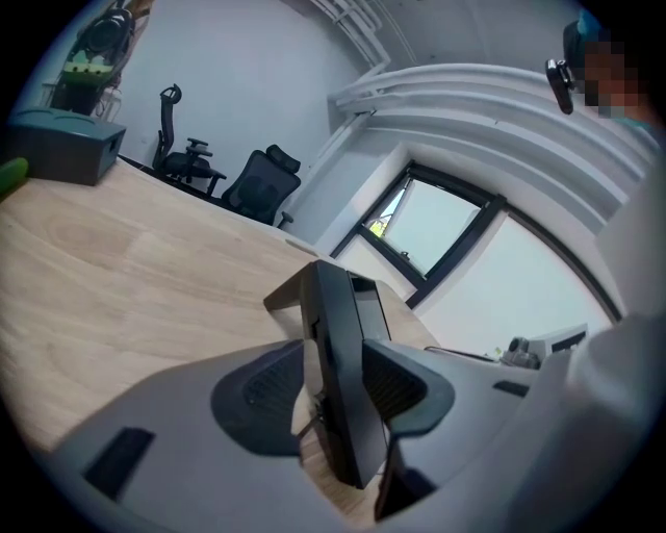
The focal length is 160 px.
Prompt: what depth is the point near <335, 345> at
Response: From the viewpoint of this photo, the point near <335, 345> is 106 mm away.

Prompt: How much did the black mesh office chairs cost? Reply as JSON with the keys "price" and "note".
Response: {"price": null, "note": "The photo doesn't show what the chairs cost, so I can't tell."}

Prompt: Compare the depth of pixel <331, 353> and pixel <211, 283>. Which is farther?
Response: Of pixel <331, 353> and pixel <211, 283>, the more distant from the viewpoint is pixel <211, 283>.

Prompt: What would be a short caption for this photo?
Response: Gripper holding a dark object over a wooden table

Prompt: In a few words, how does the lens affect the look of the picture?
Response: Fisheye distortion with dark corners

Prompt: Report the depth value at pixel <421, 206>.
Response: Pixel <421, 206> is at a depth of 1304 mm.

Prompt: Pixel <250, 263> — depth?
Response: From where the picture was taken, pixel <250, 263> is about 222 mm away.

